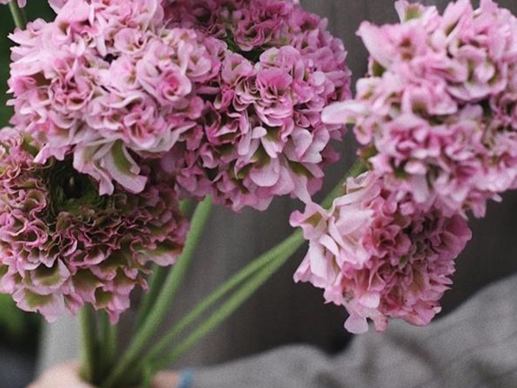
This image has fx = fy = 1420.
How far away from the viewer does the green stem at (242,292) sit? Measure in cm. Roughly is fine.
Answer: In this image, the depth of the green stem at (242,292) is roughly 58 cm.
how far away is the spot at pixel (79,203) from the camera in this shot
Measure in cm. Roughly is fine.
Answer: The camera is separated from the spot at pixel (79,203) by 50 cm.
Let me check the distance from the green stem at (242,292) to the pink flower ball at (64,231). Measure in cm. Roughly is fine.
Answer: A string stretched from the green stem at (242,292) to the pink flower ball at (64,231) would measure 11 cm.
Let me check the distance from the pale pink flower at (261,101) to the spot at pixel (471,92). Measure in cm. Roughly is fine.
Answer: The estimated distance from the spot at pixel (471,92) to the pale pink flower at (261,101) is 8 cm.
